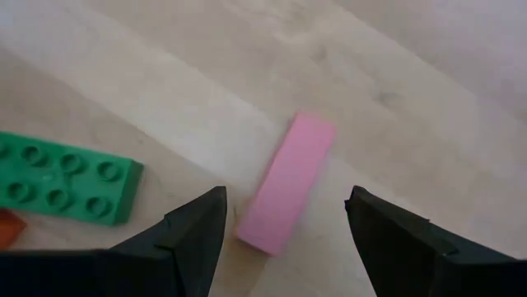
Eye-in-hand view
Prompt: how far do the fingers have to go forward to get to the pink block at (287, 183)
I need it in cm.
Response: About 3.4 centimeters

